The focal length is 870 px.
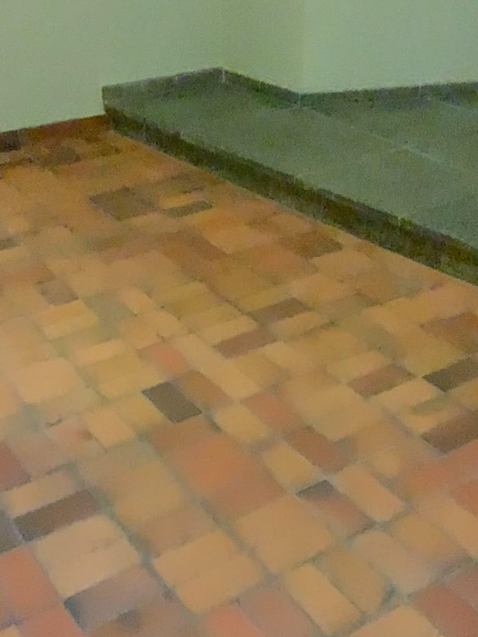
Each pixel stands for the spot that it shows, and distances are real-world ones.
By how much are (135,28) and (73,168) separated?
86 centimetres

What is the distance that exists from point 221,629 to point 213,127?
2829mm

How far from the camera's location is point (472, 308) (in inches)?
115

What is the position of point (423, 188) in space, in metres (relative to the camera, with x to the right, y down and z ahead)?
(0.71, -0.50, 3.41)

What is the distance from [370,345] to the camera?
270 cm

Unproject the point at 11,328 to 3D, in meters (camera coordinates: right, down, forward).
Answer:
(-0.73, 0.03, 2.81)

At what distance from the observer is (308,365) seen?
260cm

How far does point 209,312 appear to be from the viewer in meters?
2.90

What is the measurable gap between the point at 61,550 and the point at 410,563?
0.78 m

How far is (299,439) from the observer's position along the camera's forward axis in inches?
90.1

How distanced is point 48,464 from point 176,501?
0.36 m

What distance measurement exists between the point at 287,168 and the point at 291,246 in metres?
0.48

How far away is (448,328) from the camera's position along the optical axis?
2.79m

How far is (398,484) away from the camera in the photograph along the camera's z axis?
6.97 feet

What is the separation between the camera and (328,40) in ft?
13.8

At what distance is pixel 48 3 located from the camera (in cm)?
413

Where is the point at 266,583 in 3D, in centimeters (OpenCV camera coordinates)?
(6, 57, 185)
